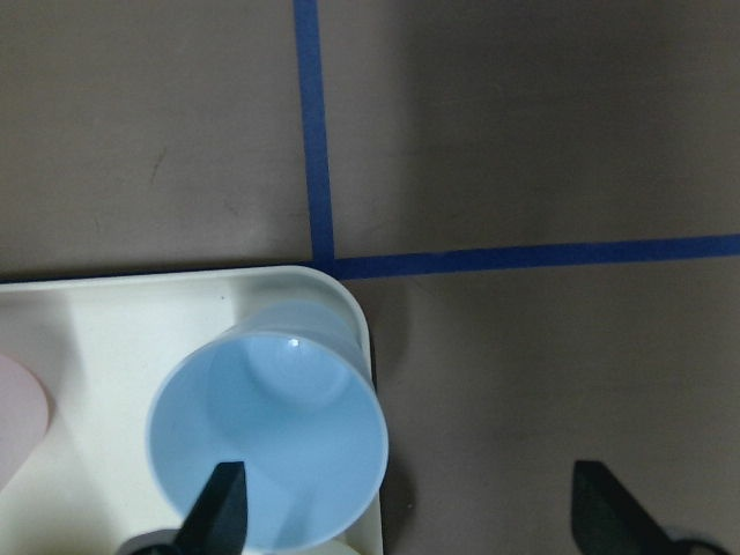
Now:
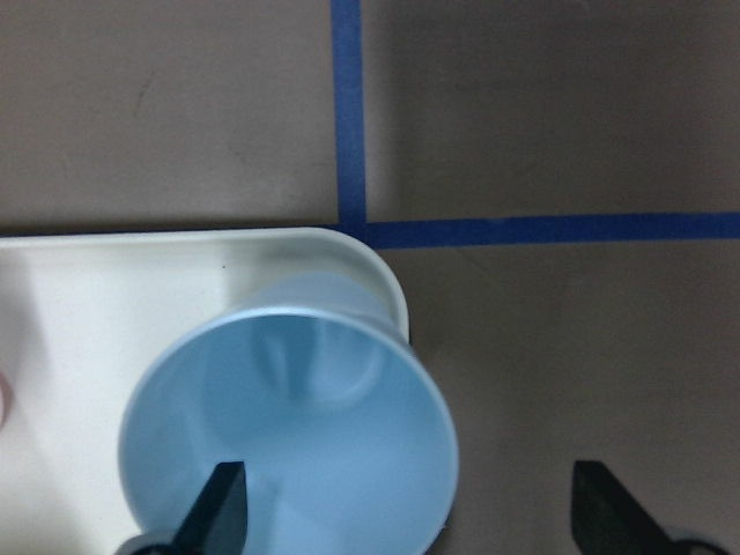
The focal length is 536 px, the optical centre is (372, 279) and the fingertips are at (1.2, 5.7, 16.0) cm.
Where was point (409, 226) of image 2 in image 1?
[369, 260]
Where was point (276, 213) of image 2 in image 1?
[263, 254]
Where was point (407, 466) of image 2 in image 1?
[362, 449]
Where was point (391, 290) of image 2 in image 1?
[355, 314]
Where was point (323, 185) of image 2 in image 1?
[299, 231]
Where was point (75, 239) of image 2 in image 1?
[106, 280]
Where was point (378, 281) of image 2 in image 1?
[345, 307]
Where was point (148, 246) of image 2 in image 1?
[163, 284]
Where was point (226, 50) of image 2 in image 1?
[220, 131]
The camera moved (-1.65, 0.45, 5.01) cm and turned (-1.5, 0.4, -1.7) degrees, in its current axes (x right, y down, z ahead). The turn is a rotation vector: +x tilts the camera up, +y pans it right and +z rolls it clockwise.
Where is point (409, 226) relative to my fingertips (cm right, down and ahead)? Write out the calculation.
In image 1: (369, 260)
Lens distortion: small
Without the rotation = (369, 260) rotated by (1.5, -0.4, 1.7) degrees = (366, 246)
Disparity in x = 366 − 409 = -43 px
Pixels from centre = 366 − 372 = -6 px
Depth = (focal length × move right − pixels from centre × move ahead) / disparity = (536 × (-1.65) − (-6) × 5.01) / (-43) = (-884.4 − (-30.06)) / (-43) = -854.34 / (-43) = 19.9 cm
Right of the camera = (x − centre x) × depth / focal length = (409 − 372) × 19.9 / 536 = 1.4 cm
Down from the camera = (y − centre y) × depth / focal length = (226 − 279) × 19.9 / 536 = -2.0 cm
From the fingertips = (right, down, depth) − fingertips = (1.4, -2.0, 19.9) − (1.2, 5.7, 16.0) = (0.2, -7.7, 3.9) cm
Would closing now pinch that exact spot? no
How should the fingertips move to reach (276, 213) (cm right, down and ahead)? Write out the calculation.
In image 1: (263, 254)
Lens distortion: small
Without the rotation = (263, 254) rotated by (1.5, -0.4, 1.7) degrees = (260, 237)
Disparity in y = 237 − 213 = 24 px
Pixels from centre = 237 − 279 = -42 px
Depth = (focal length × move down − pixels from centre × move ahead) / disparity = (536 × 0.45 − (-42) × 5.01) / 24 = (241.2 − (-210.42)) / 24 = 451.62 / 24 = 18.8 cm
Right of the camera = (x − centre x) × depth / focal length = (276 − 372) × 18.8 / 536 = -3.4 cm
Down from the camera = (y − centre y) × depth / focal length = (213 − 279) × 18.8 / 536 = -2.3 cm
From the fingertips = (right, down, depth) − fingertips = (-3.4, -2.3, 18.8) − (1.2, 5.7, 16.0) = (-4.6, -8.0, 2.8) cm
Would closing now pinch that exact spot? no
